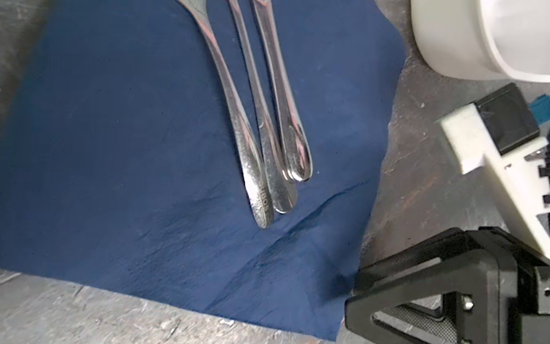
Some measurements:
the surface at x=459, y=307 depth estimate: 200 mm
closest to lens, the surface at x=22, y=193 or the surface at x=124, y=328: the surface at x=22, y=193
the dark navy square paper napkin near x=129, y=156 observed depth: 183 mm
